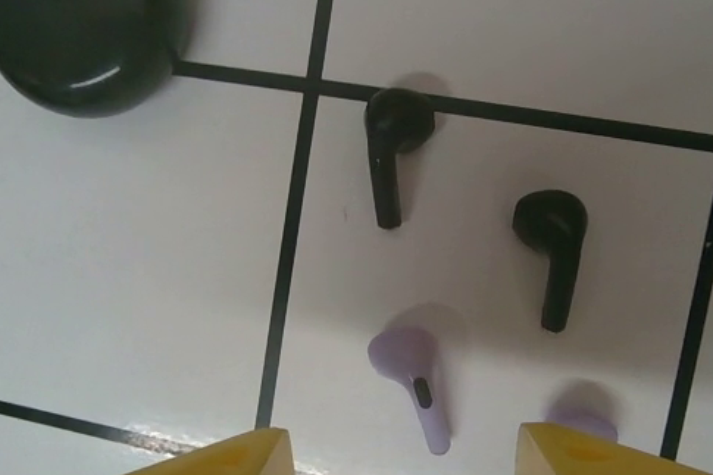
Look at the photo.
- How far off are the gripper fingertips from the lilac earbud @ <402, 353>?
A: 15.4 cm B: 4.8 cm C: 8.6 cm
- B
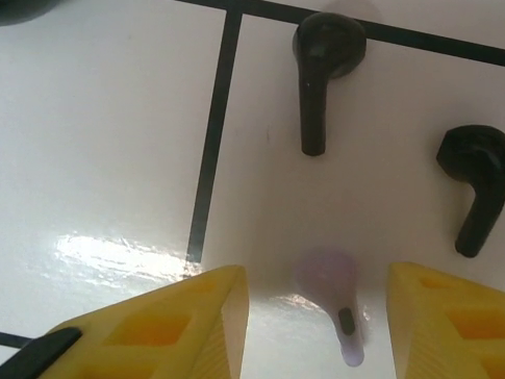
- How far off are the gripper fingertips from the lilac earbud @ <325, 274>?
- 1.3 cm
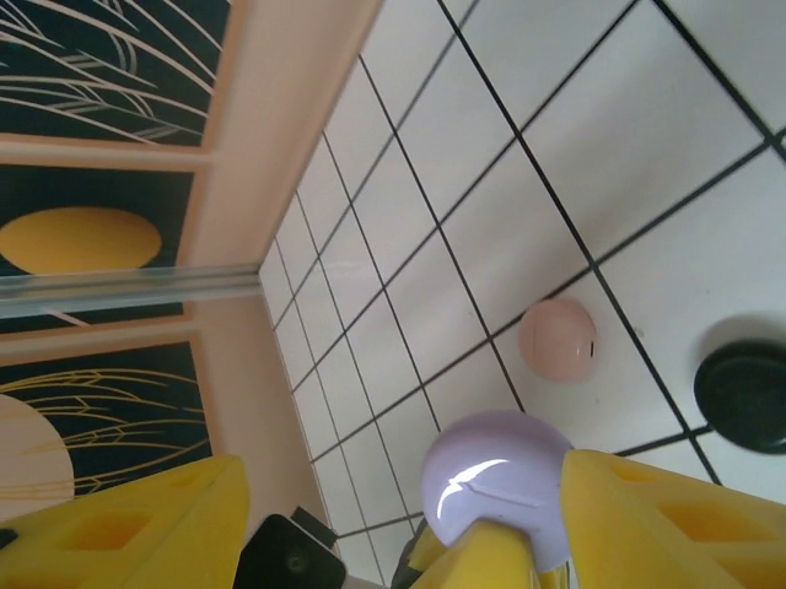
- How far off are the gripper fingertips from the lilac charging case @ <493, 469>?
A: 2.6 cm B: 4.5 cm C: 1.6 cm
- B
